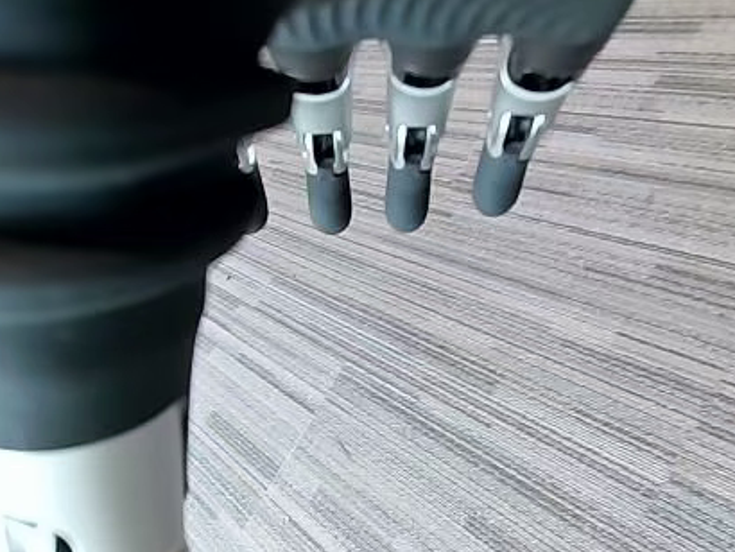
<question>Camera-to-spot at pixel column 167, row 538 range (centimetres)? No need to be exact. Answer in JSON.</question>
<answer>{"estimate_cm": 7}</answer>
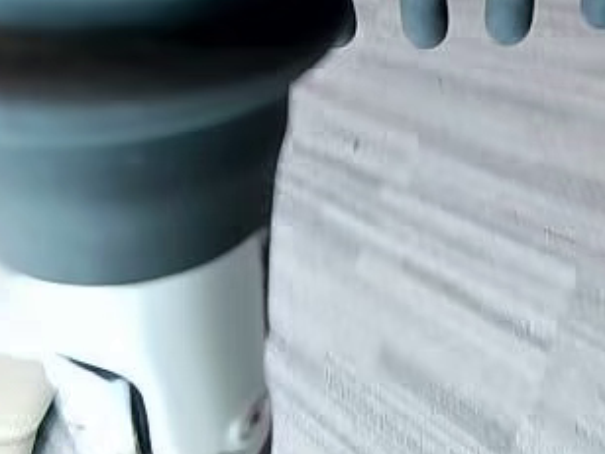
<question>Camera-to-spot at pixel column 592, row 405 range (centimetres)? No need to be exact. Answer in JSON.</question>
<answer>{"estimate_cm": 61}</answer>
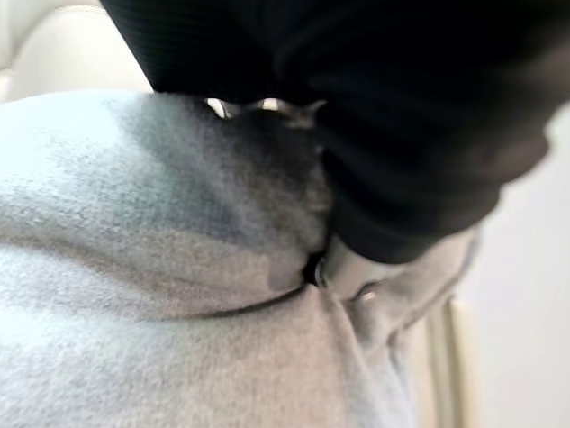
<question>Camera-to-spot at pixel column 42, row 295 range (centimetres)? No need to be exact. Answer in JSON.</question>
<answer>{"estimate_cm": 7}</answer>
